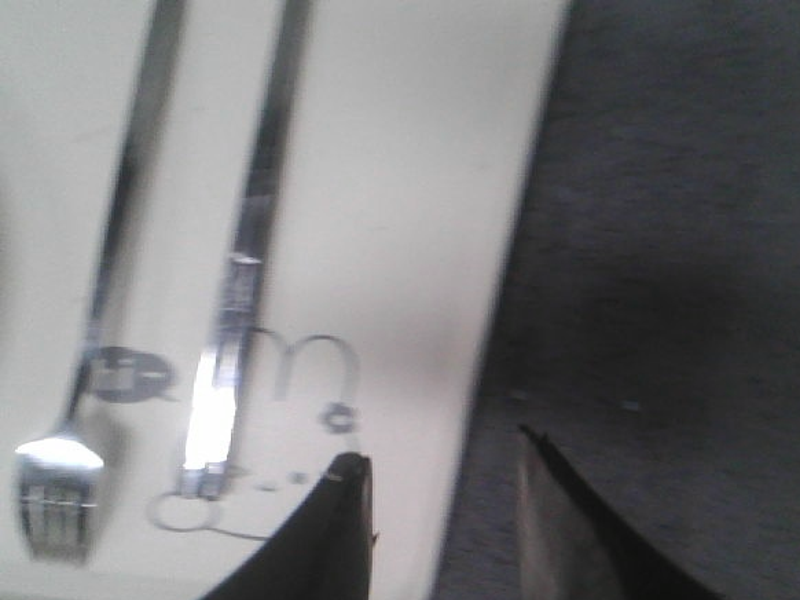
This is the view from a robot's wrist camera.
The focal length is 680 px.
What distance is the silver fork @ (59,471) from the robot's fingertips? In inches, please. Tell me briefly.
Approximately 6.0 inches.
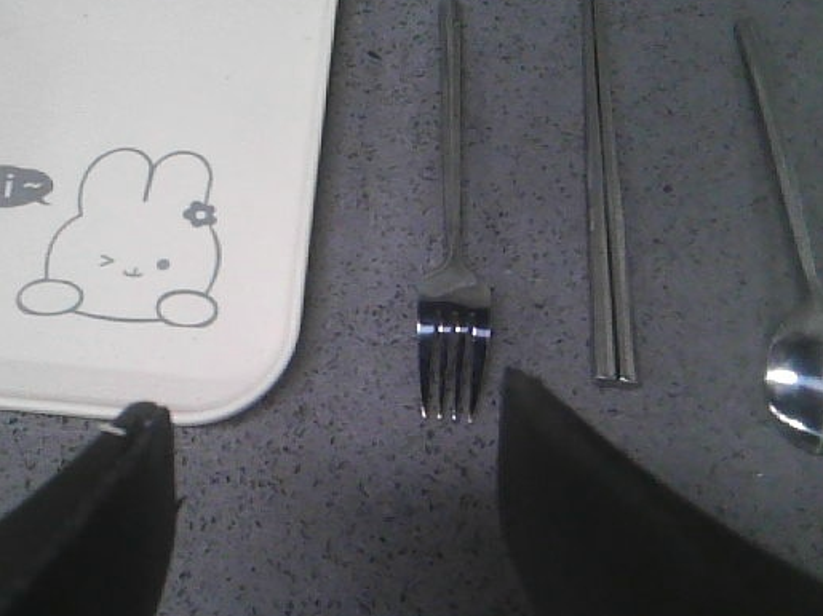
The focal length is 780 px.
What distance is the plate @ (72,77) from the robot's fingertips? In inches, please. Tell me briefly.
Approximately 9.6 inches.
